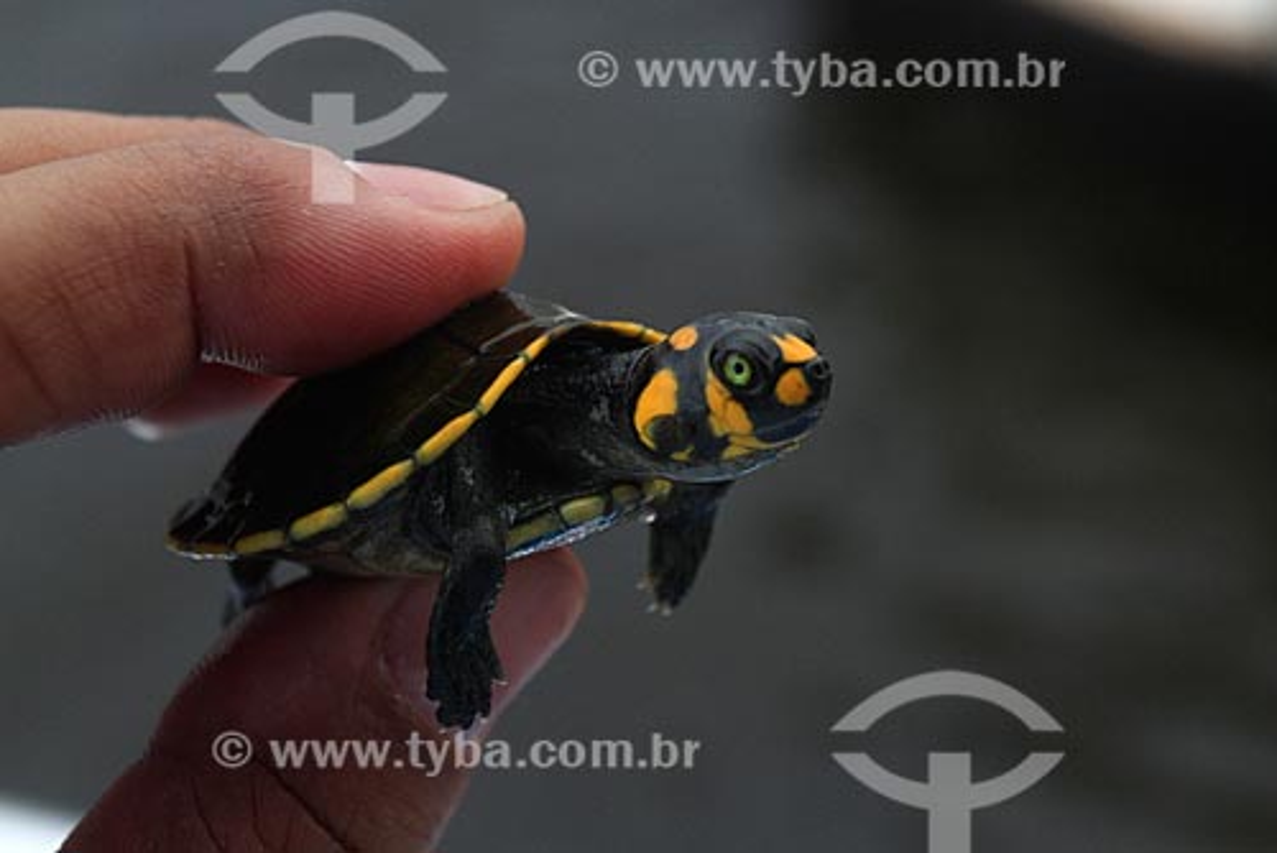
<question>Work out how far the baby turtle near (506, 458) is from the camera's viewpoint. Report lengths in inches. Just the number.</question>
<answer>6.7</answer>
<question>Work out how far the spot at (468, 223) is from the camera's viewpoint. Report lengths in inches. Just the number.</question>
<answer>7.1</answer>
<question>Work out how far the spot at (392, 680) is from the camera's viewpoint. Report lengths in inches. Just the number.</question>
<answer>7.2</answer>
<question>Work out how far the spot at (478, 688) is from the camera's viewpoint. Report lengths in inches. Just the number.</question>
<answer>6.3</answer>
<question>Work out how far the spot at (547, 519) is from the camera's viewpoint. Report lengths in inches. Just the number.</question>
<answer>6.6</answer>
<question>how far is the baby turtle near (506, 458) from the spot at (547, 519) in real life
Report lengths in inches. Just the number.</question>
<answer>0.3</answer>
